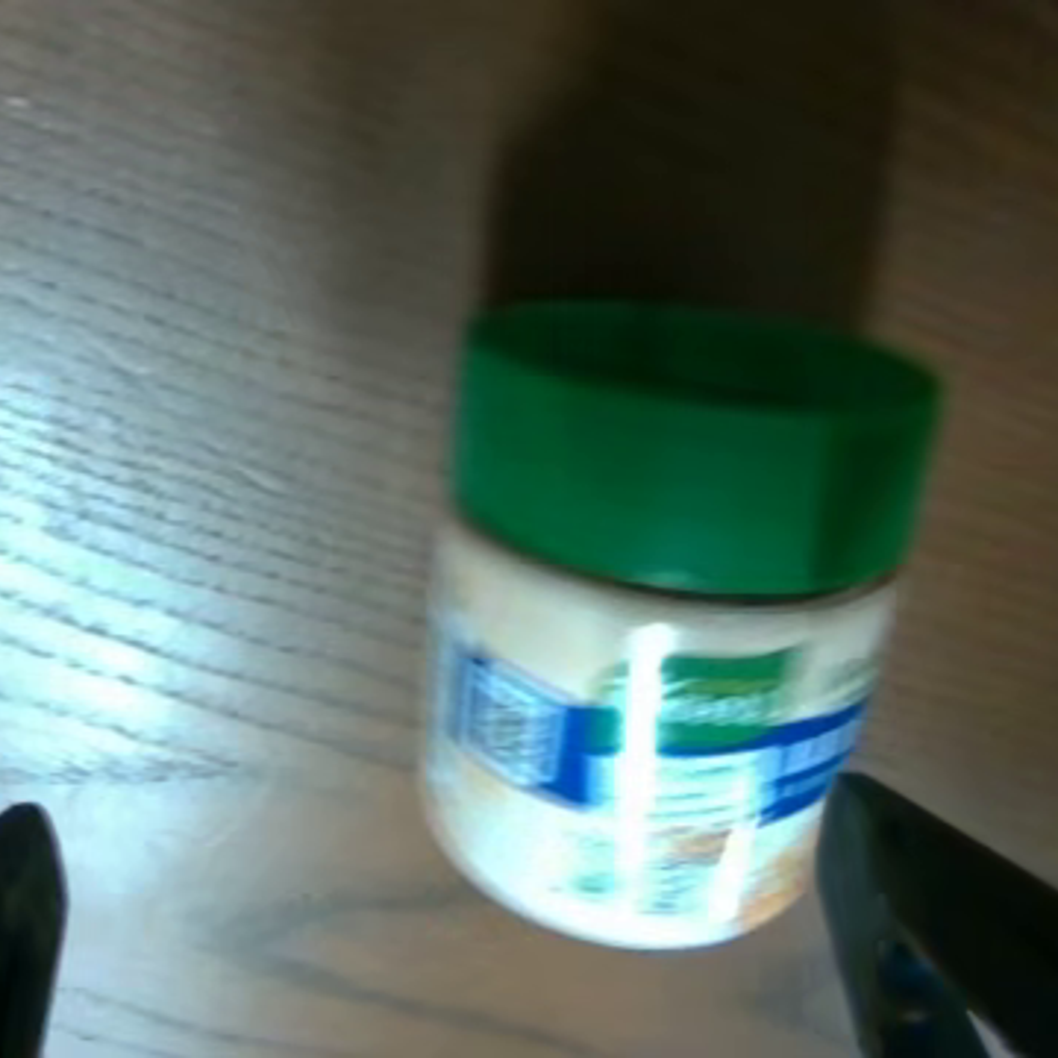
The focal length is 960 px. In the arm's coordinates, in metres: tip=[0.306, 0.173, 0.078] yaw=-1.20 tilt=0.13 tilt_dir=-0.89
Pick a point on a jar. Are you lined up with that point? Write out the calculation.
Jar: pixel (677, 630)
Where the gripper would land: (358, 533)
Error right in the image ≈ 0.035 m
Error up in the image ≈ 0.012 m, ignoring height (the point only appears below the landing spot because of the viewpoint)
Image right, in the arm's axes = (cos(yaw), sin(yaw)) = (cos(-1.20), sin(-1.20)) = (0.362, -0.932)
Image up, in the arm's axes = (-sin(yaw), cos(yaw)) = (0.932, 0.362)
Move = error right · image right + error up · image up = 0.035 · (0.362, -0.932) + 0.012 · (0.932, 0.362) = (0.024, -0.028) m
Goal = tip + move = (0.306, 0.173) + (0.024, -0.028) = (0.330, 0.145) m
Length of the move = √(0.024² + (-0.028)²) = 0.037 m
Lined up (within 0.02 m)? 0.037 ≥ 0.02, so no
